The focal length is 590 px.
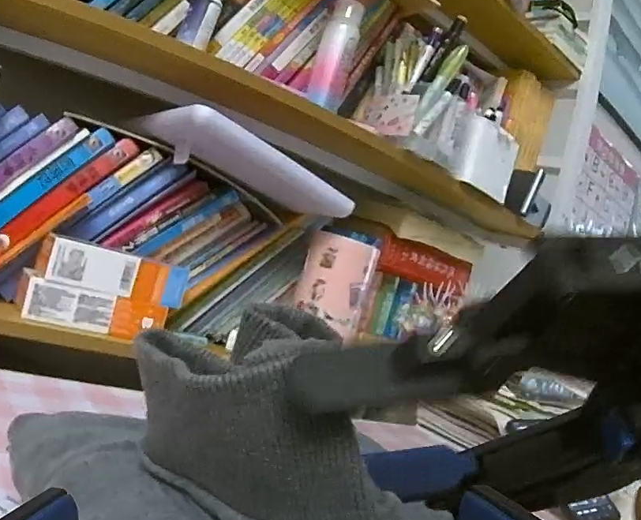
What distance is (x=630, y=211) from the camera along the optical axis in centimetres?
174.5

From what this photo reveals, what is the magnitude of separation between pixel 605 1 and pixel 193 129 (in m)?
0.832

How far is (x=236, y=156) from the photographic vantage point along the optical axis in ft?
1.903

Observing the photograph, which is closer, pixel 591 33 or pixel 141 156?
pixel 141 156

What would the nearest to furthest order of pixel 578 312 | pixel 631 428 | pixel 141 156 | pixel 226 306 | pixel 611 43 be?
pixel 578 312, pixel 631 428, pixel 141 156, pixel 226 306, pixel 611 43

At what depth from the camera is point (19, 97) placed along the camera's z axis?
0.573 m

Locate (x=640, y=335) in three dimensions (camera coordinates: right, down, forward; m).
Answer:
(0.081, 0.016, 0.133)

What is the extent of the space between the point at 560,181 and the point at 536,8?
0.298 meters

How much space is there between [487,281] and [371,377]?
2.880 ft

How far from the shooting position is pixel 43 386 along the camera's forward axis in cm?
45.2

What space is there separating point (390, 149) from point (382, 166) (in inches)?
3.18

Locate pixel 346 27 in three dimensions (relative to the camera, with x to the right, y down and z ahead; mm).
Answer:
(35, -286, 681)

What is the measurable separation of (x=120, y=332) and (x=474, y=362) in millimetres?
481

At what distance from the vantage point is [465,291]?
3.172 feet

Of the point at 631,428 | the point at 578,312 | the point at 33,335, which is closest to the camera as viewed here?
the point at 578,312

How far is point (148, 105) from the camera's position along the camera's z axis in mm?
660

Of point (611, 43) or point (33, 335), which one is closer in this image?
point (33, 335)

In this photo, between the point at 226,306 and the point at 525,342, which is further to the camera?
the point at 226,306

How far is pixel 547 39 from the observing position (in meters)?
0.845

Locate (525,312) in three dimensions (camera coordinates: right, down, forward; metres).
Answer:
(0.045, 0.010, 0.124)

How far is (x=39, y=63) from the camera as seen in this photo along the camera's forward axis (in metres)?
0.585

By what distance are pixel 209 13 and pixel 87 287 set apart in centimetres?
31.1

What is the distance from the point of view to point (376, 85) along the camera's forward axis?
0.767 metres
